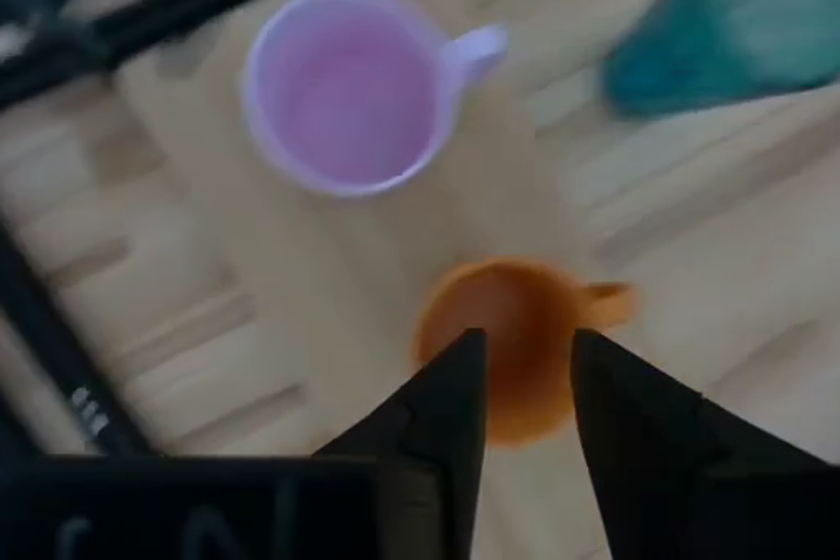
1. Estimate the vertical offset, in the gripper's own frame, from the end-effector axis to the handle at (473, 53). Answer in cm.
You'd move 6.3 centimeters up.
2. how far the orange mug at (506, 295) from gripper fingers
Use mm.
roughly 157 millimeters
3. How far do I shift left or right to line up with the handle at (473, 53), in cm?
1.7 centimeters left, roughly.
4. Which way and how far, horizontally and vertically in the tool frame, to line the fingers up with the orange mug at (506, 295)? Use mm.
Move 1 millimeter left and 49 millimeters down.
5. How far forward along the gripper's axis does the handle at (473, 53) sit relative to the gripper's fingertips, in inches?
6.6 inches forward.
